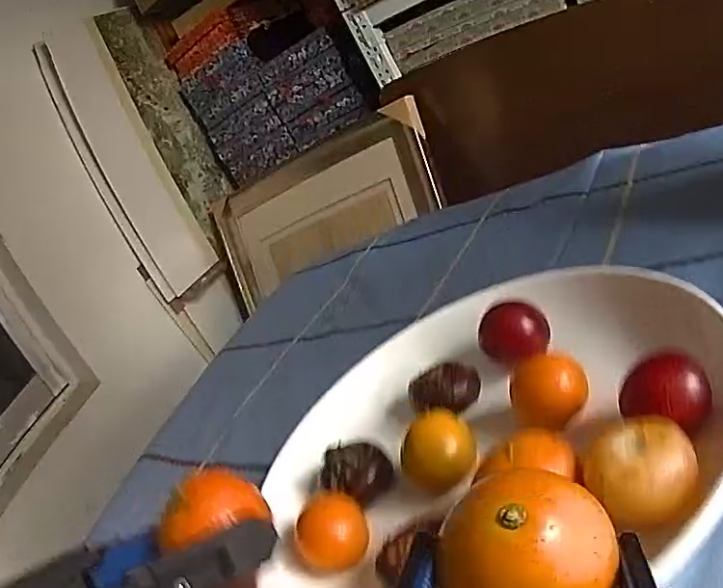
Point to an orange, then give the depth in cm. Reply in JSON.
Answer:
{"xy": [529, 563], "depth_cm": 8.8}

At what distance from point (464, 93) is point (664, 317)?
1.004 m

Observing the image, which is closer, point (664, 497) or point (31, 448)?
point (664, 497)

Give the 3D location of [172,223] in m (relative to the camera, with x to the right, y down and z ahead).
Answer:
(-0.518, -0.201, 1.553)

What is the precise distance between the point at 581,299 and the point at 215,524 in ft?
0.784

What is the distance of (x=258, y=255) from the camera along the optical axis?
1543 mm

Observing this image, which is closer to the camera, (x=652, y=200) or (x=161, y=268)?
(x=652, y=200)

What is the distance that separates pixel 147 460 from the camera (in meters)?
0.549

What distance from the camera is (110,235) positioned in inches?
55.86

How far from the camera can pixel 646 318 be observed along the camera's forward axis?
284 mm

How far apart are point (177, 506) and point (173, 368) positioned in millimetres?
1371

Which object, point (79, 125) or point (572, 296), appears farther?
point (79, 125)

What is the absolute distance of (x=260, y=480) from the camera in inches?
15.98

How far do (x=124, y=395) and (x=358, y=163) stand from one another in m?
0.764

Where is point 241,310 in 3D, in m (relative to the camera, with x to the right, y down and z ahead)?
(-0.343, 0.039, 1.678)

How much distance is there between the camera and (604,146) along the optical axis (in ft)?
3.529

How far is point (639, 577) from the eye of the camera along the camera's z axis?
0.082 meters

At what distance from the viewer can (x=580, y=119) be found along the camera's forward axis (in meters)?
1.078
